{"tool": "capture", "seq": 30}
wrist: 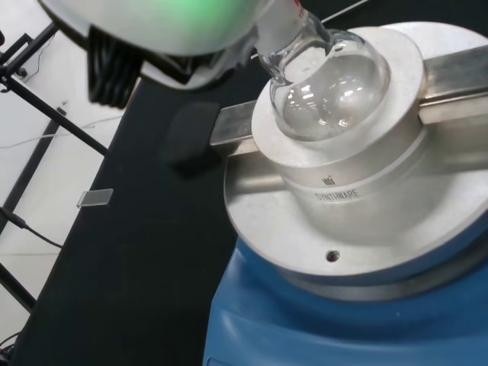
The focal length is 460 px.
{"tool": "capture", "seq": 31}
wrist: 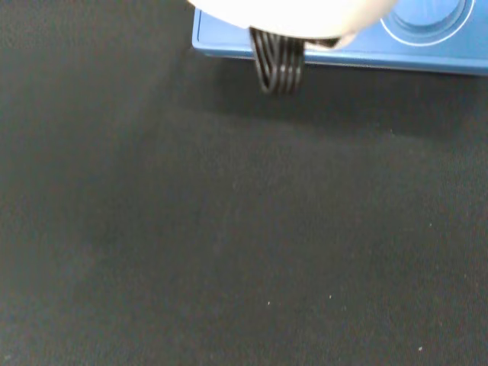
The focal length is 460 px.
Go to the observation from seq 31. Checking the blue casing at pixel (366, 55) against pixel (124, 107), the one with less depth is the blue casing at pixel (366, 55).
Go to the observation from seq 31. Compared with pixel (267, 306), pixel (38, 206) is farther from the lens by 0.06 m.
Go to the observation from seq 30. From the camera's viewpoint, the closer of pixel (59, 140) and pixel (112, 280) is pixel (112, 280).
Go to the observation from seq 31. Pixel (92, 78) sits 0.31 m from the camera.
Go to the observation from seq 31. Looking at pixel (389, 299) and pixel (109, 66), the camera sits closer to pixel (389, 299).
